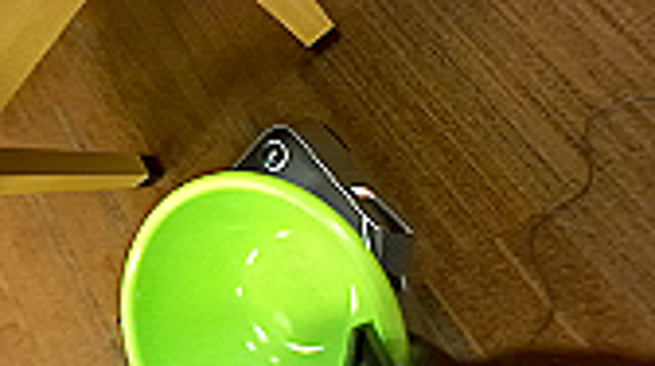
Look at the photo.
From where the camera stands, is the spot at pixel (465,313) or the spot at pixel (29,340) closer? I'd say the spot at pixel (465,313).
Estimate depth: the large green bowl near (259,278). The camera is 18.0 centimeters from the large green bowl near (259,278).
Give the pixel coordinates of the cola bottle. I'd need a view that shows the cola bottle, and this one doesn't.
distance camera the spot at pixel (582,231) The depth is 69.6 centimeters.
